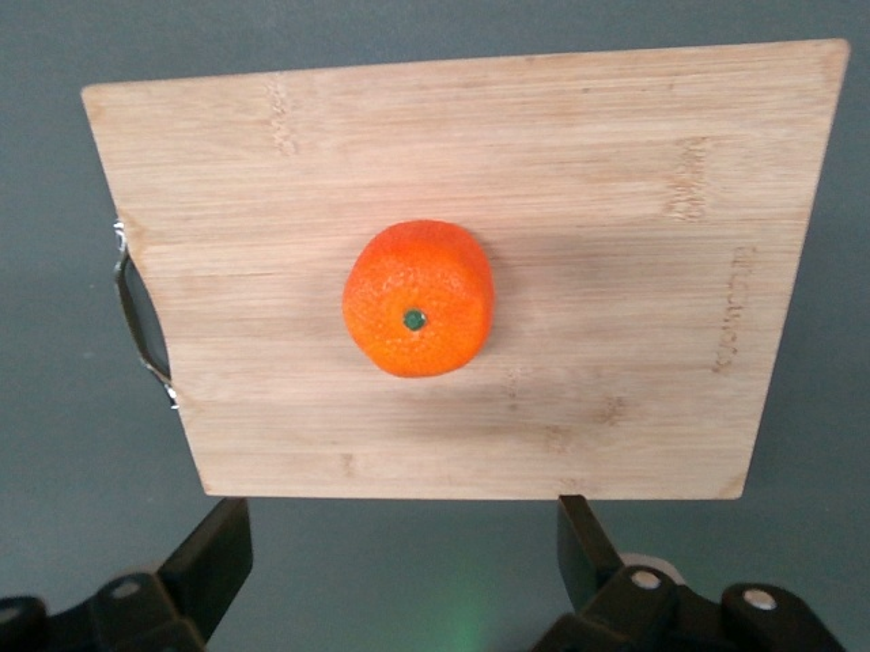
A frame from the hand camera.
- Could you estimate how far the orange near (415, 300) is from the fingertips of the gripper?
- 88 millimeters
